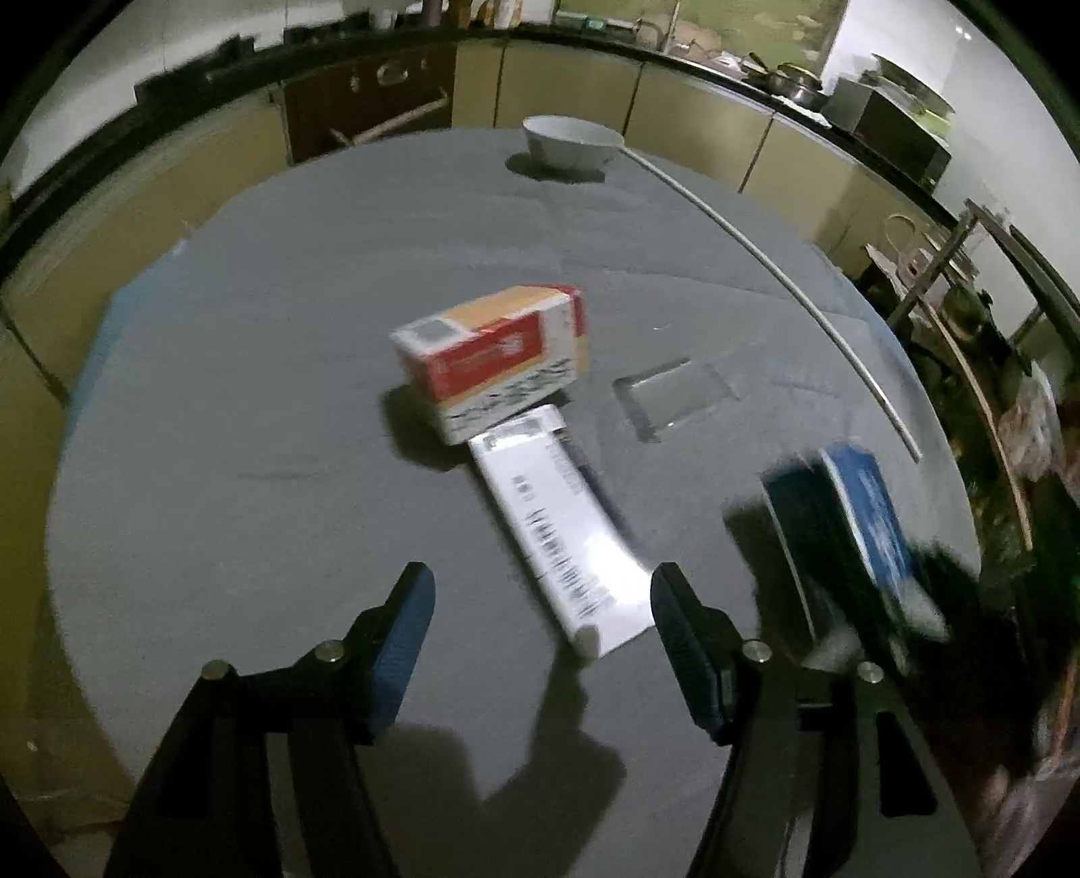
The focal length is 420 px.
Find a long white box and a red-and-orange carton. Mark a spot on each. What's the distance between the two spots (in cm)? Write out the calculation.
Long white box: pixel (561, 533), depth ≈ 17.3 cm
Red-and-orange carton: pixel (492, 350), depth ≈ 16.8 cm
Gap across the image ≈ 8.2 cm
Depth gap = 17.3 - 16.8 = 0.5 cm
Straight-line distance = sqrt(gap across the image^2 + depth gap^2) = sqrt(8.2^2 + 0.5^2) = 8.2 cm
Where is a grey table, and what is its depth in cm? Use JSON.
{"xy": [237, 406], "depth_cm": 19.7}
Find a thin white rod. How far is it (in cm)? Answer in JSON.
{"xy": [775, 271], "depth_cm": 35.7}
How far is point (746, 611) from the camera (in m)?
0.183
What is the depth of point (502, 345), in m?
0.169
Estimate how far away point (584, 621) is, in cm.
15.7
